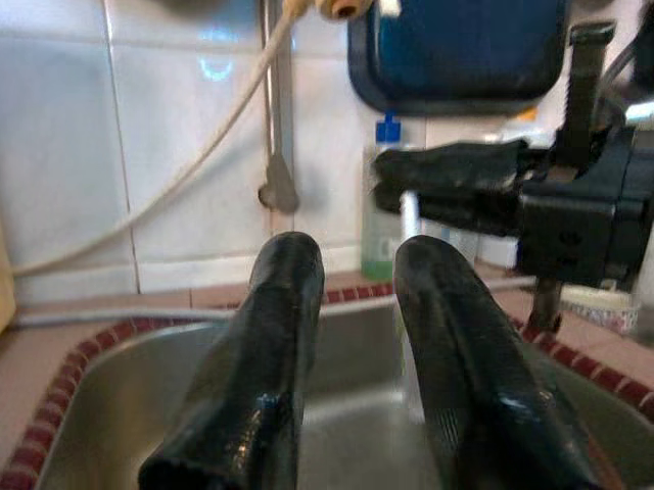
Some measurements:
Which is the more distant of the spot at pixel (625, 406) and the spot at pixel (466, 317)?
The spot at pixel (625, 406), it's more distant.

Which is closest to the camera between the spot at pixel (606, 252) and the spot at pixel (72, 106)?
the spot at pixel (606, 252)

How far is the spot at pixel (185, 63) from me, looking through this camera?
The camera is 0.441 m from the spot at pixel (185, 63).

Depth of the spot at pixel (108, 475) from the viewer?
The spot at pixel (108, 475) sits about 0.335 m away.

